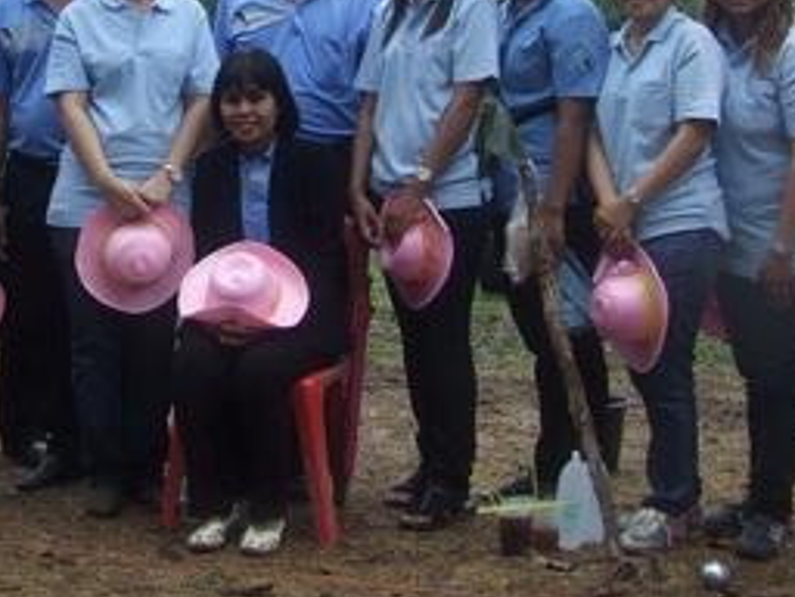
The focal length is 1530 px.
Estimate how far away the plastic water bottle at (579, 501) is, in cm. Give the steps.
Opposite edges: (575, 451), (589, 546)
Physical size ≈ 29.5 cm
Size in the image = √((589 − 575)² + (546 − 451)²) = 96 px
Distance from the camera = focal length × physical size ÷ size in the image = 1530 × 29.5 ÷ 96 = 470.2 cm
